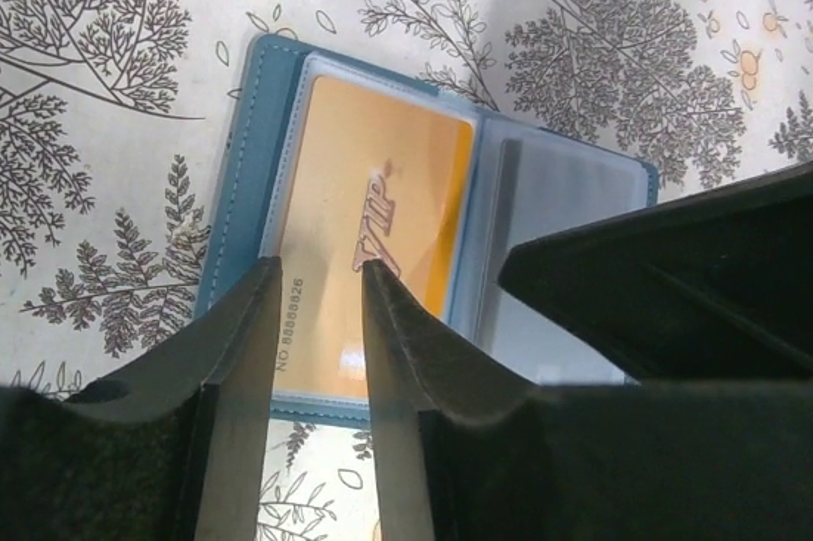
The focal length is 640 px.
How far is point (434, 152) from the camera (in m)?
0.188
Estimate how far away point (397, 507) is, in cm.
8.3
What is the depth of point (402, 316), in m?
0.106
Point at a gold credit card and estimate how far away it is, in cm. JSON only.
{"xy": [378, 186], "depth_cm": 18.1}
